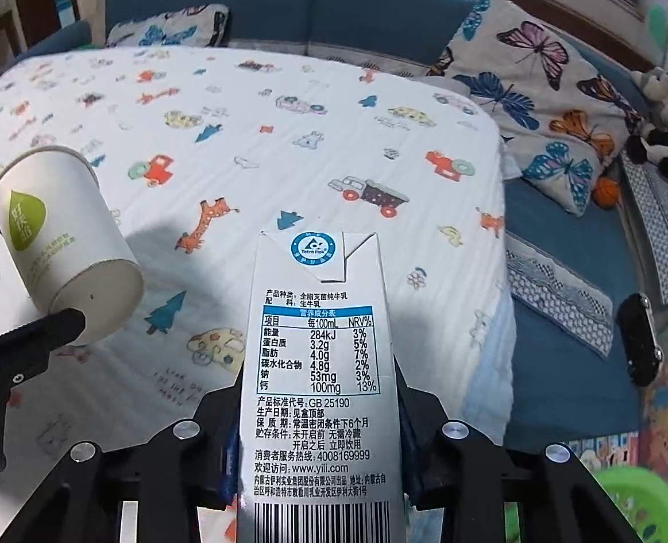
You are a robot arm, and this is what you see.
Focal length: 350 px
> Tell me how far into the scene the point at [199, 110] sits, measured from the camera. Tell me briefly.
30.6 cm.
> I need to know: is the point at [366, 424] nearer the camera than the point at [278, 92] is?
yes
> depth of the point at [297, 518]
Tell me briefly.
Roughly 6.6 cm.
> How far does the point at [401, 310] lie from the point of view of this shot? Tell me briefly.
Maybe 19.9 cm.
